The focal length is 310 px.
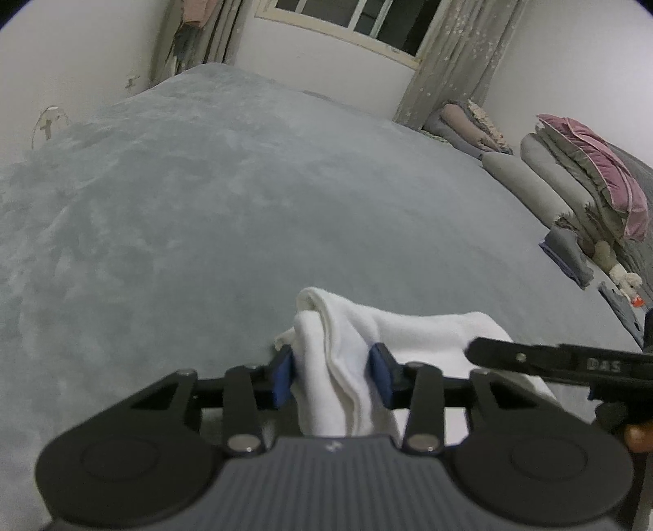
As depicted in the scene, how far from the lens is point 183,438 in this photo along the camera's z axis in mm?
56

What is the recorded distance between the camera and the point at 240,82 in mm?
850

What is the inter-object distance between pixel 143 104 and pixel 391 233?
49.1 centimetres

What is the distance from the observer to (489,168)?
1.281 m

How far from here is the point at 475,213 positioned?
57.0cm

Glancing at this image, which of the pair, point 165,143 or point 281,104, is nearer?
point 165,143

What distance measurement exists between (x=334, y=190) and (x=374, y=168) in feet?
0.598

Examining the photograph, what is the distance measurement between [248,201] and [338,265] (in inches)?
4.30

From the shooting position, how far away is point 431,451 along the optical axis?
5.7cm

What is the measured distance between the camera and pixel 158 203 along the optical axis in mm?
217

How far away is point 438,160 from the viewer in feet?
2.952

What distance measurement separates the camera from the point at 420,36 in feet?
6.510

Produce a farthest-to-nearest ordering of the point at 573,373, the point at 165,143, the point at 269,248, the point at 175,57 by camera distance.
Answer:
the point at 175,57
the point at 165,143
the point at 269,248
the point at 573,373

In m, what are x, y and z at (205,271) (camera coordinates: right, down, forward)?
(-0.084, -0.007, 0.188)

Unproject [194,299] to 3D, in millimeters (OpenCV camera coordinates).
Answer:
(-83, 10, 168)

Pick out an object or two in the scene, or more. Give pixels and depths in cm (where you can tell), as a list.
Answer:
- white garment [408,330]: 17.1 cm
- small plush toy [625,281]
- wide grey bed [244,196]: 27.9 cm

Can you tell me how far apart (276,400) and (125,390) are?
0.076m

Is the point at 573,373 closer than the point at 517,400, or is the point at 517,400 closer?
the point at 517,400
